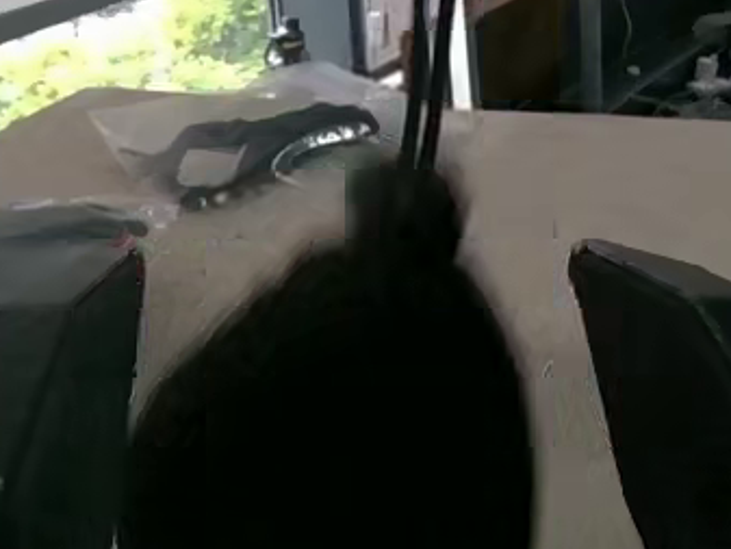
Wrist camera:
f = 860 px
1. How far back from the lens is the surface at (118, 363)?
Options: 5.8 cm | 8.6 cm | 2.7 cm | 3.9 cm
8.6 cm
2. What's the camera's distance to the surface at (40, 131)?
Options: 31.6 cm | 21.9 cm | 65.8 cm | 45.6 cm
65.8 cm
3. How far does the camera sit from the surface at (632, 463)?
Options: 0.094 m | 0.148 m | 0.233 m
0.094 m
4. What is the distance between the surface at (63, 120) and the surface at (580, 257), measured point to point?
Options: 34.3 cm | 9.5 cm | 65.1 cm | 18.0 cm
65.1 cm
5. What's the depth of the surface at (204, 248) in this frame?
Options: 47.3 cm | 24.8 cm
47.3 cm
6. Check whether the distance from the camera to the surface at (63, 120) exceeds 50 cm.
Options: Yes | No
Yes
